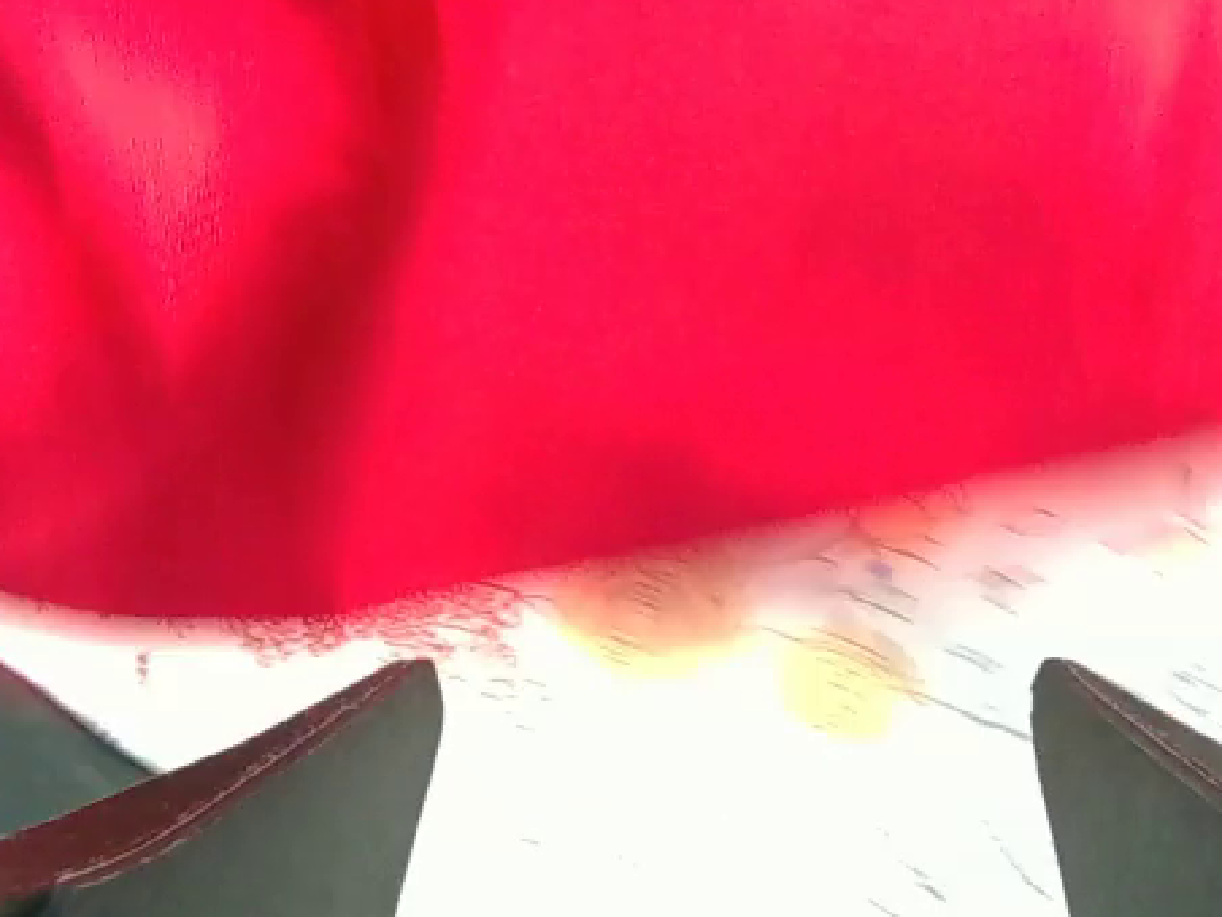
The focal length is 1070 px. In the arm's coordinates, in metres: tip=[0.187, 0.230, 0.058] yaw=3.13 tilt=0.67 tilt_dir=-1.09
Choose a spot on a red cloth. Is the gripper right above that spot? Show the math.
Red cloth: pixel (352, 247)
Where the gripper would land: (824, 588)
Gap right in the picture: about -0.084 m
Gap up in the picture: about 0.058 m
Picture right, in the arm's axes = (cos(yaw), sin(yaw)) = (cos(3.13), sin(3.13)) = (-1.000, 0.012)
Picture up, in the arm's axes = (-sin(yaw), cos(yaw)) = (-0.012, -1.000)
Move = gap right * picture right + gap up * picture up = -0.084 * (-1.000, 0.012) + 0.058 * (-0.012, -1.000) = (0.083, -0.059) m
Target = tip + move = (0.187, 0.230) + (0.083, -0.059) = (0.270, 0.171) m
Distance to move = sqrt(0.083^2 + (-0.059)^2) = 0.102 m
Lined up (within 0.02 m)? 0.102 >= 0.02, so no
